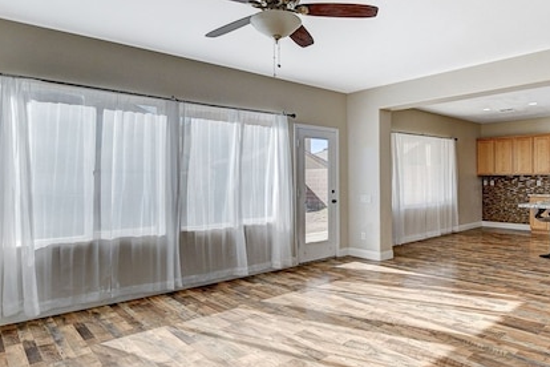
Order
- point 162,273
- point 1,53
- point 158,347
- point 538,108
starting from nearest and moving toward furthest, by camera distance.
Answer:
point 158,347 → point 1,53 → point 162,273 → point 538,108

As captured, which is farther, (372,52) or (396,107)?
(396,107)

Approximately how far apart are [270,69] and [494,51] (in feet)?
8.89

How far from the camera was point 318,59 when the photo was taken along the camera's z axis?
184 inches

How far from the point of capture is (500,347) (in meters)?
2.87

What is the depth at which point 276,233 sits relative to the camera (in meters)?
5.54

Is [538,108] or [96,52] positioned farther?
[538,108]

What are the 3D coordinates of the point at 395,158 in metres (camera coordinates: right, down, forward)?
(2.30, -0.47, 7.41)

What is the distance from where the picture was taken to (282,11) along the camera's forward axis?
102 inches

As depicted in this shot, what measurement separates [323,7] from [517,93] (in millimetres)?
5099

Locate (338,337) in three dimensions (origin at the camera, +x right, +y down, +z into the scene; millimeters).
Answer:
(526, 1252, 3271)

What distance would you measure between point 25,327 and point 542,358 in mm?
4224

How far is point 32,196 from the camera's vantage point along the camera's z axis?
389 cm

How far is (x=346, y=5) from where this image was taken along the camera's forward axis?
2487 mm

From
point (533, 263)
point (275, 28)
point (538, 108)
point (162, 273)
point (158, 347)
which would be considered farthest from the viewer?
point (538, 108)

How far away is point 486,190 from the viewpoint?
9.69 meters

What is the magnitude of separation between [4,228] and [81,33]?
194 centimetres

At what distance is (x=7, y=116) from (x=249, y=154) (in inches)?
98.3

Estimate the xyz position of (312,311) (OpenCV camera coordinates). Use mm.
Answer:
(382, 1242, 3911)

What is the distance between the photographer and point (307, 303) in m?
4.16

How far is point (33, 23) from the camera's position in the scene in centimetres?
394

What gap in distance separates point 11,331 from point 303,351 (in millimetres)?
2564

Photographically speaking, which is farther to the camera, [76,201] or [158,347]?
[76,201]
